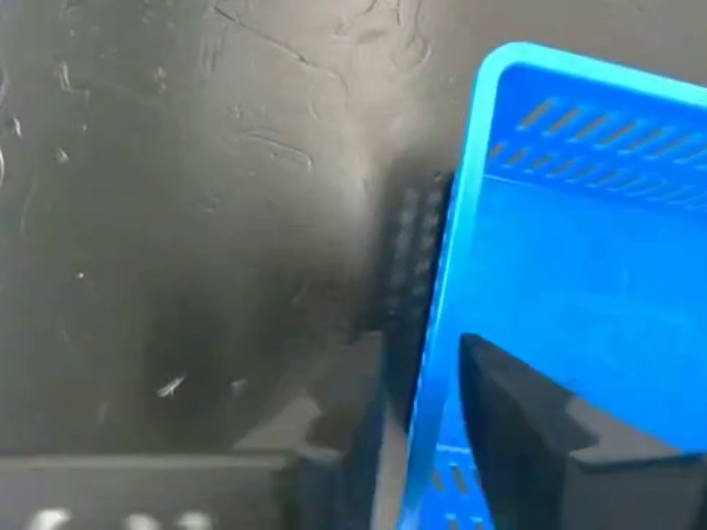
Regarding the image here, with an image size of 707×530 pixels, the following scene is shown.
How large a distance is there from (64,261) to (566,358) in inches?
6.11

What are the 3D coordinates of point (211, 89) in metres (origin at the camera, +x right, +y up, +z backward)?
(-0.041, 0.051, -0.140)

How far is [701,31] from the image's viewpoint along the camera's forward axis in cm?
15.4

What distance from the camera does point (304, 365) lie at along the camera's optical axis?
0.146 m

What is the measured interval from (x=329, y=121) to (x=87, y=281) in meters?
0.084

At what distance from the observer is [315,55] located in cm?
14.3

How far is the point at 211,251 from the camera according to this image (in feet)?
0.467

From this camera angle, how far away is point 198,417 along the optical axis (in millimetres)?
144

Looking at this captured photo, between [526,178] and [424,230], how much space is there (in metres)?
0.035

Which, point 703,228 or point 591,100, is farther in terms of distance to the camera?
point 703,228

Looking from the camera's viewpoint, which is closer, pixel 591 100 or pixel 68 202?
pixel 591 100

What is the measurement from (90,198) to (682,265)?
0.187m

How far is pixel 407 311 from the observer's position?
14.8 cm

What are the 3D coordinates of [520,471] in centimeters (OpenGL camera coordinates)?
(2.5, -3.1, -7.0)

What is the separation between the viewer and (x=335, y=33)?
14.3cm

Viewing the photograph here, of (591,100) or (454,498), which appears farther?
(454,498)

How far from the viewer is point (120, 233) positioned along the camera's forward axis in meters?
0.140

